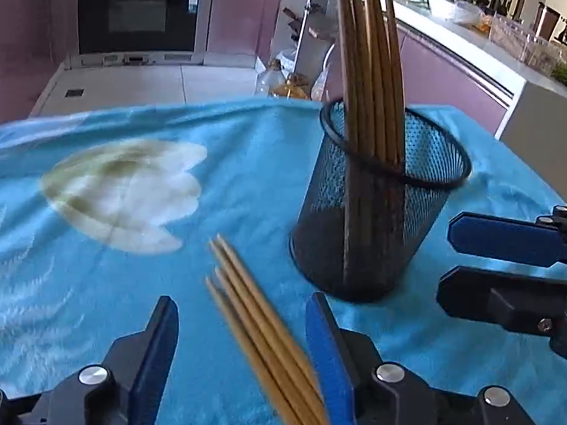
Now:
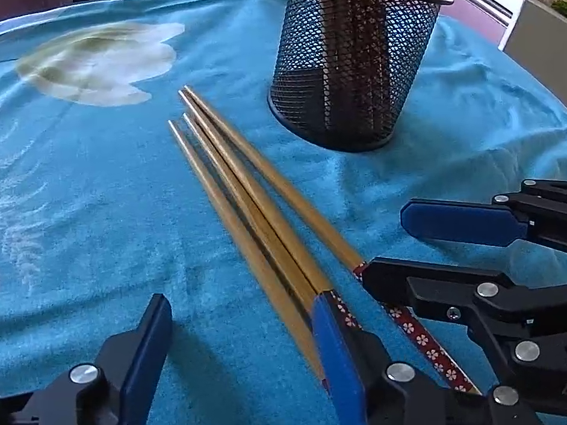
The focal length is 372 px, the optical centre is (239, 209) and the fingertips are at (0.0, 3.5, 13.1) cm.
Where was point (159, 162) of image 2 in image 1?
[197, 322]
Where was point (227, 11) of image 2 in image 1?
[246, 129]
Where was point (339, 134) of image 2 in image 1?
[354, 289]
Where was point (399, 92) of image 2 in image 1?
[410, 250]
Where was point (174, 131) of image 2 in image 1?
[209, 286]
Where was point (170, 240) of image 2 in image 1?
[213, 402]
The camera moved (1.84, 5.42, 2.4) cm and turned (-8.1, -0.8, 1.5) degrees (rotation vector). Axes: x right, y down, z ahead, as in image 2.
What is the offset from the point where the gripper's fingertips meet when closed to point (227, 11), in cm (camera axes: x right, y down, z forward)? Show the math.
Match in image 1: (246, 129)
Lens distortion: too large to triangulate
Estimated depth ~ 28.9 cm
Right of the camera ~ -1.0 cm
Down from the camera ~ -17.1 cm
Offset = (right, down, depth) - fingertips = (-1.0, -17.1, 28.9) - (0.0, 3.5, 13.1) = (-1.0, -20.6, 15.8) cm
Would closing now pinch that exact spot? no
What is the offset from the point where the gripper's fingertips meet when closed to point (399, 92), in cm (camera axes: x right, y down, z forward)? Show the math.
Match in image 1: (410, 250)
Lens distortion: too large to triangulate
Estimated depth ~ 17.2 cm
Right of the camera ~ 8.2 cm
Down from the camera ~ -6.0 cm
Offset = (right, down, depth) - fingertips = (8.2, -6.0, 17.2) - (0.0, 3.5, 13.1) = (8.2, -9.5, 4.1) cm
Would closing now pinch that exact spot? no
